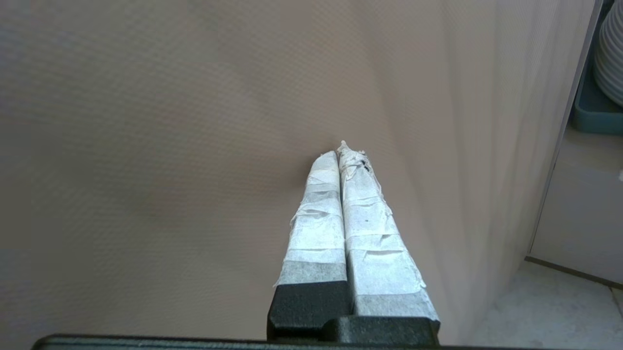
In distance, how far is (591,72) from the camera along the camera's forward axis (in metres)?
0.477

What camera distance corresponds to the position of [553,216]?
57.0cm

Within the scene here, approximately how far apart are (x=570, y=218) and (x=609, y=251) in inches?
4.41

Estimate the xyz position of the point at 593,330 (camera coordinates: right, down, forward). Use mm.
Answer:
(588, 324, 653)

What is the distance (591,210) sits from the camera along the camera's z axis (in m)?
0.510

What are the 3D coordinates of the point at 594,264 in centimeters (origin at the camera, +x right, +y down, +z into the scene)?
(57.4, 18.1, 63.4)

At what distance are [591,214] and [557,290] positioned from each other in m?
0.300

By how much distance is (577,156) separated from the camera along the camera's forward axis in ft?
1.500

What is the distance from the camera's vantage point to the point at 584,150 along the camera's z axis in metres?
0.456

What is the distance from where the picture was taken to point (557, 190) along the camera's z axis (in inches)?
20.10

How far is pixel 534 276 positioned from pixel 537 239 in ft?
0.524

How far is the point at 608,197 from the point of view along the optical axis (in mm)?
472

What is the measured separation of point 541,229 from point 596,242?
0.275 feet

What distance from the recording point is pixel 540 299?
0.719m

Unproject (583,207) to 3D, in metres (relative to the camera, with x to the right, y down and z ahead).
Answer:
(0.446, 0.051, 0.513)

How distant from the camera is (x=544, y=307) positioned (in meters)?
0.707
